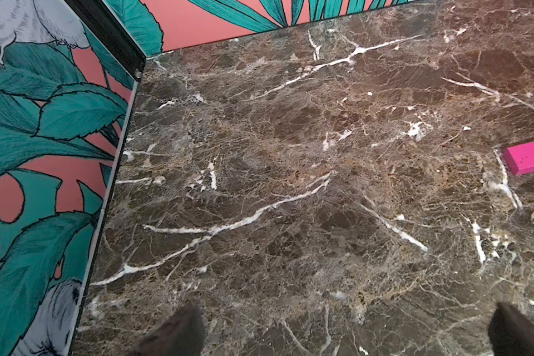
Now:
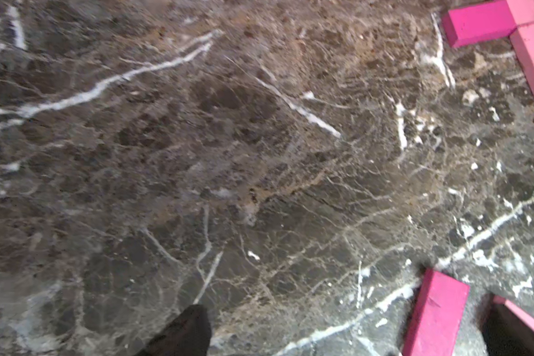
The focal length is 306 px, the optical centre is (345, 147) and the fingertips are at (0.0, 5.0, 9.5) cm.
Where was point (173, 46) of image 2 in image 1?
[304, 183]
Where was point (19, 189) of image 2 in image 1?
[205, 285]
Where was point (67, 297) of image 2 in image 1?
out of view
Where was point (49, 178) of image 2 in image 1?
[224, 278]
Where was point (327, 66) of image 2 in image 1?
[413, 194]
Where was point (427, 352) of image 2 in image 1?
out of view
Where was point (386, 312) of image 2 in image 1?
out of view
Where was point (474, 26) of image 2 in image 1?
[532, 157]
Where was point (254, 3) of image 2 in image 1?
[357, 151]
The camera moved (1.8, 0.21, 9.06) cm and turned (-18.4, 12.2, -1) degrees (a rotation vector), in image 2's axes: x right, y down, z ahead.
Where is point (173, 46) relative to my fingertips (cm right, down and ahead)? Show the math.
In image 1: (304, 183)
Lens distortion: small
Without the rotation = (304, 183) rotated by (18.4, -12.2, 1) degrees = (233, 81)
Disparity in x = 233 − 173 = 60 px
Pixels from centre = 233 − 345 = -112 px
Depth = (focal length × move right − pixels from centre × move ahead) ÷ disparity = (306 × 1.8 − (-112) × 9.06) ÷ 60 = (550.8 − (-1014.72)) ÷ 60 = 1565.52 ÷ 60 = 26.1 cm
Right of the camera ≈ -14.7 cm
Down from the camera ≈ -8.0 cm
From the fingertips = (right, down, depth) − fingertips = (-14.7, -8.0, 26.1) − (0.0, 5.0, 9.5) = (-14.7, -13.0, 16.6) cm
Between the fingers? no
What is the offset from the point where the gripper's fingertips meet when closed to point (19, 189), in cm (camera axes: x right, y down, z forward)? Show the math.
In image 1: (205, 285)
Lens distortion: small
Without the rotation = (205, 285) rotated by (18.4, -12.2, 1) degrees = (132, 185)
Disparity in x = 132 − 19 = 113 px
Pixels from centre = 132 − 345 = -213 px
Depth = (focal length × move right − pixels from centre × move ahead) ÷ disparity = (306 × 1.8 − (-213) × 9.06) ÷ 113 = (550.8 − (-1929.78)) ÷ 113 = 2480.58 ÷ 113 = 22.0 cm
Right of the camera = (x − centre x) × depth ÷ focal length = (19 − 345) × 22.0 ÷ 306 = -23.4 cm
Down from the camera = (y − centre y) × depth ÷ focal length = (189 − 147) × 22.0 ÷ 306 = 3.0 cm
From the fingertips = (right, down, depth) − fingertips = (-23.4, 3.0, 22.0) − (0.0, 5.0, 9.5) = (-23.4, -2.0, 12.5) cm
Between the fingers? no
